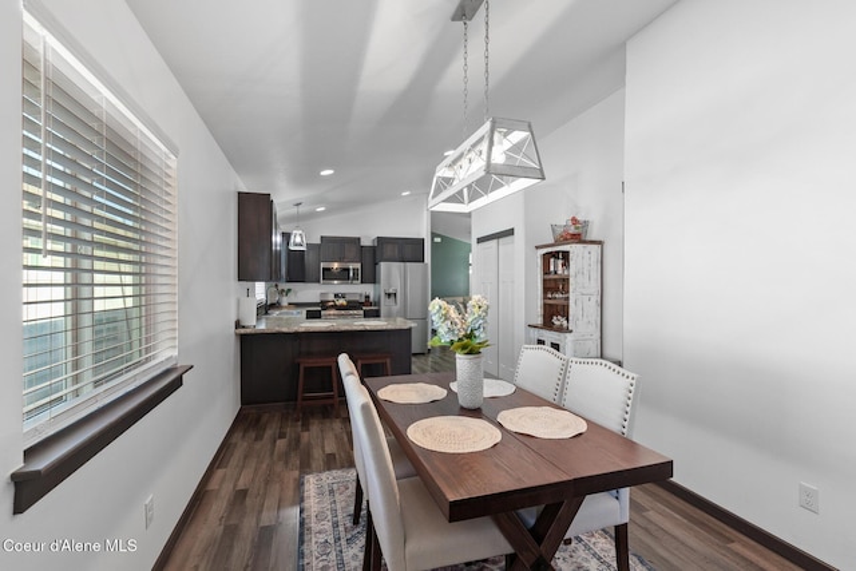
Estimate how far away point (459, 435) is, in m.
1.650
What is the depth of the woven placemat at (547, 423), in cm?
178.7
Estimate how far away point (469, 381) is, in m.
1.976
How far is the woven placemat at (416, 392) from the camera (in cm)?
225.2
